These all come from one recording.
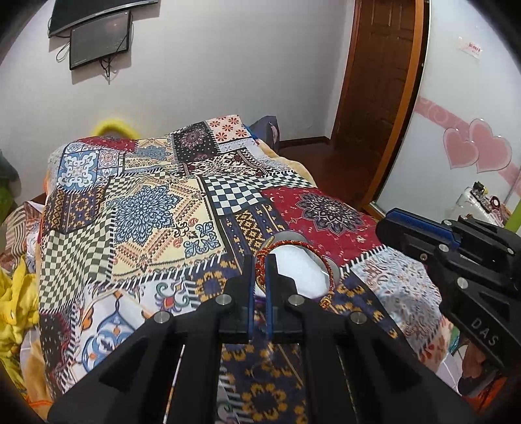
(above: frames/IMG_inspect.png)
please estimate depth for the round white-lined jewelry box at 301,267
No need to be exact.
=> 0.22 metres
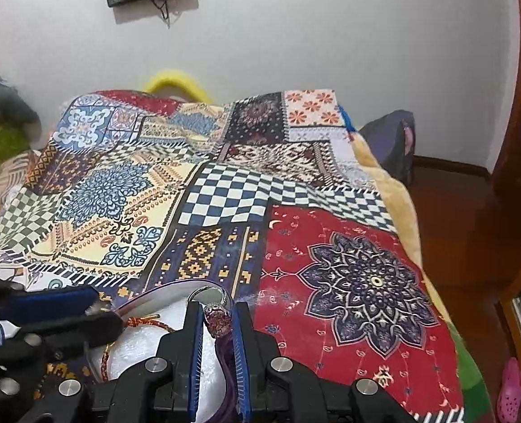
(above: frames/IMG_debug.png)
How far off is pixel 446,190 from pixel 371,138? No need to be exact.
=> 0.65 metres
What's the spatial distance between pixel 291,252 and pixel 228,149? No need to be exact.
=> 0.37 metres
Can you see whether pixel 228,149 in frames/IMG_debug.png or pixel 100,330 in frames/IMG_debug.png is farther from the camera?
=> pixel 228,149 in frames/IMG_debug.png
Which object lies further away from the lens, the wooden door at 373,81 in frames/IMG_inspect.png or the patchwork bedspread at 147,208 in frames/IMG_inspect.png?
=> the wooden door
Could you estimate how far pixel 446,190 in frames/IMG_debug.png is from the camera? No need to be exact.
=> 1.41 metres
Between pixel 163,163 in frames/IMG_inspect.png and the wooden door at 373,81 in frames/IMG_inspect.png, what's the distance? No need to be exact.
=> 1.83 metres
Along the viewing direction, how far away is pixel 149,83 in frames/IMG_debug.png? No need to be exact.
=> 1.23 metres
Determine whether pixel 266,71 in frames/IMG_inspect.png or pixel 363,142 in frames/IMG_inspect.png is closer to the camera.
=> pixel 266,71 in frames/IMG_inspect.png
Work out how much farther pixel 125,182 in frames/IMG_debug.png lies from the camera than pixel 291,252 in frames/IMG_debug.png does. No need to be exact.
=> 0.09 metres
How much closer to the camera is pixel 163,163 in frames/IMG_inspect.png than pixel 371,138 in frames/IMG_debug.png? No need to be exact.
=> 0.73 metres
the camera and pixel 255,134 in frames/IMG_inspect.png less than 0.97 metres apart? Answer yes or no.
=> no
